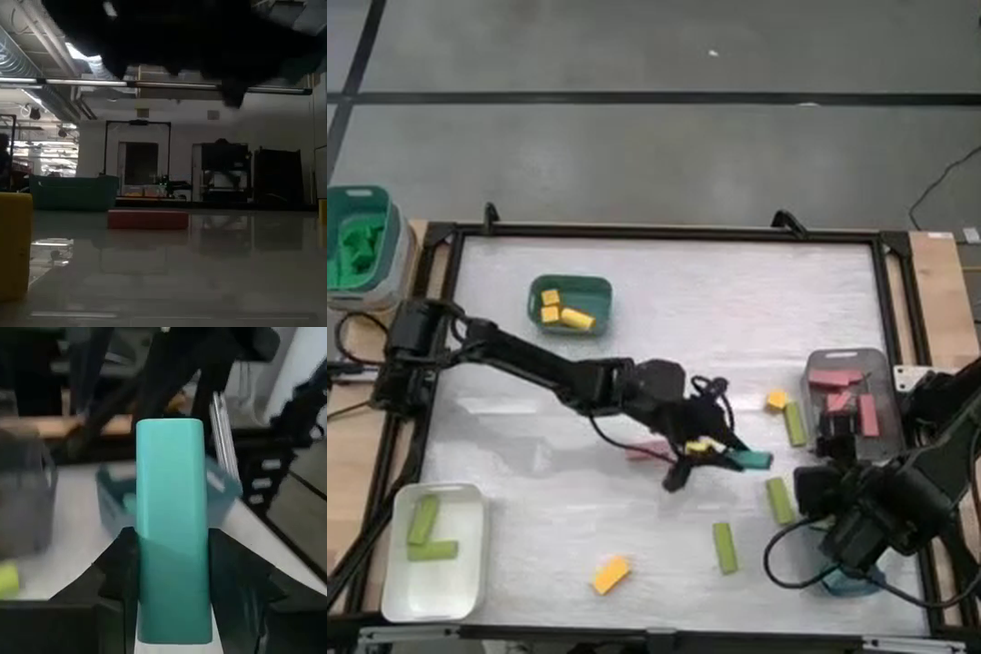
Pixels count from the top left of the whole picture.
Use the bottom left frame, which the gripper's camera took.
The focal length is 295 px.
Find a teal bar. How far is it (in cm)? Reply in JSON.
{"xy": [173, 521], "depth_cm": 9.5}
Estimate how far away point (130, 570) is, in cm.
7.3
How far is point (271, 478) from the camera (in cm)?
59.2
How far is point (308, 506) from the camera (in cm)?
184.2
